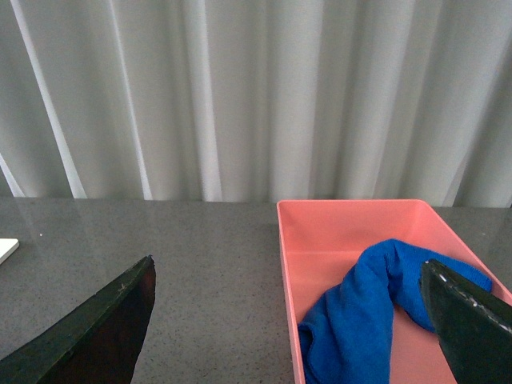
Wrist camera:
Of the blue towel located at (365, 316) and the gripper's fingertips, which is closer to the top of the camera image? The gripper's fingertips.
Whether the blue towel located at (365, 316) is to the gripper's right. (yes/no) Yes.
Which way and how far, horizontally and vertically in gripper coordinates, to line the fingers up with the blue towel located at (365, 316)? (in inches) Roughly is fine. Right 4 inches; down 9 inches.
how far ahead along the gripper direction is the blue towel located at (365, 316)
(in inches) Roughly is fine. About 6 inches.
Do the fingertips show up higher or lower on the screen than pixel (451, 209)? Lower.
